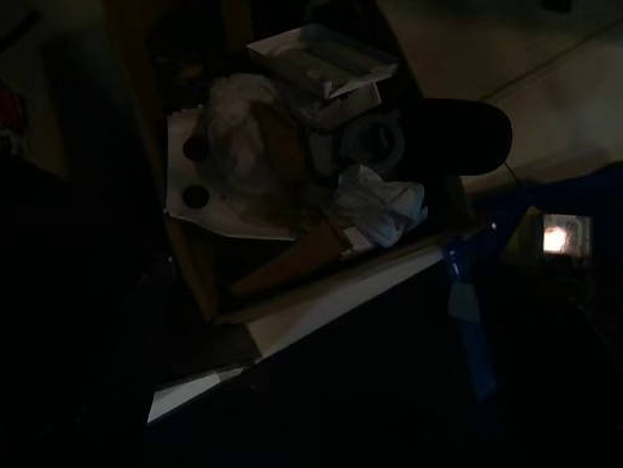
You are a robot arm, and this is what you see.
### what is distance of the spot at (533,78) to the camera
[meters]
The depth is 0.661 m.

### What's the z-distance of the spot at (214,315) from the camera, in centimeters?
It's 48.7 cm away.

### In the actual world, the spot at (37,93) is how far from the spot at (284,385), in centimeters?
57.2 cm

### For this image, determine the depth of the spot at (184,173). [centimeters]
Depth: 51.8 cm.

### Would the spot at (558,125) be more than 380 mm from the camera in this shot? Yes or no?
yes

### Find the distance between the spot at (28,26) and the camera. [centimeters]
I'd say 76.2 cm.

